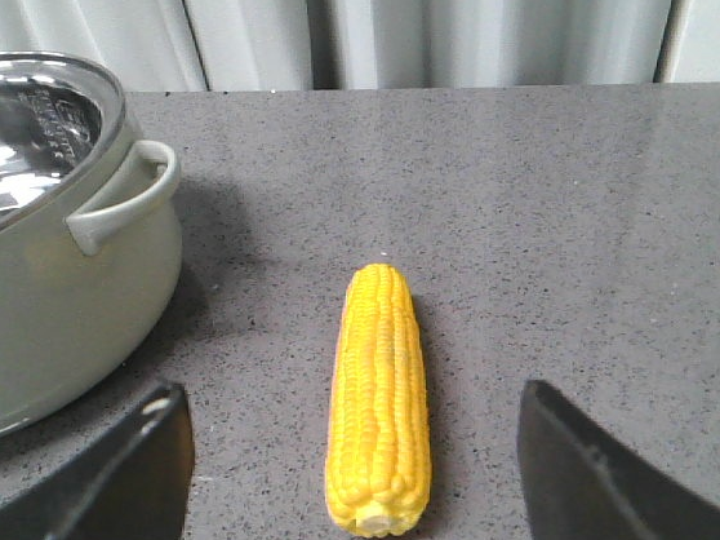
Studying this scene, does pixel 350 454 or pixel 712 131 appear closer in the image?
pixel 350 454

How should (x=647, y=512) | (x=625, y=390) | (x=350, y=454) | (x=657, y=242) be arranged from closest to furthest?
(x=647, y=512)
(x=350, y=454)
(x=625, y=390)
(x=657, y=242)

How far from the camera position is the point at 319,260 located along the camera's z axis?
17.76 inches

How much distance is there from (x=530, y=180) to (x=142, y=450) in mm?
453

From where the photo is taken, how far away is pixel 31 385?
327mm

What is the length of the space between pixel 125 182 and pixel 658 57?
1.648ft

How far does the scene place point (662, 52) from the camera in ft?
1.93

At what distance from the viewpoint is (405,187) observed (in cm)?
50.5

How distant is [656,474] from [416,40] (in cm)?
60.0

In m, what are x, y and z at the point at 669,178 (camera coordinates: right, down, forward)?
(0.234, -0.069, 0.483)

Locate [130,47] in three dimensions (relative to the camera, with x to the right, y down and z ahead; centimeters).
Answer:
(-23.2, -22.5, 63.6)

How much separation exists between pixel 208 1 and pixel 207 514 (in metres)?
0.47

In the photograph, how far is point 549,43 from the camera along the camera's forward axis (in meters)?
0.60

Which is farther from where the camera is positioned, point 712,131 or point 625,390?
point 712,131

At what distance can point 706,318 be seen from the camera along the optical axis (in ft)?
1.25

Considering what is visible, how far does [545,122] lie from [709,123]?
13.1 centimetres

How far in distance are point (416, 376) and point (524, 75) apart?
1.344 ft

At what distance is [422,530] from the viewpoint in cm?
30.3

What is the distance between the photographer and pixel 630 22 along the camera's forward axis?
56.5 centimetres

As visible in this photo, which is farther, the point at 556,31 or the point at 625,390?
the point at 556,31

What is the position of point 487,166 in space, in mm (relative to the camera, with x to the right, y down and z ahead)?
(104, -85, 517)

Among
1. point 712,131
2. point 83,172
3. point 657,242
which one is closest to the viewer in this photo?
point 83,172

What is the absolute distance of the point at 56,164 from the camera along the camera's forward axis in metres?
0.44
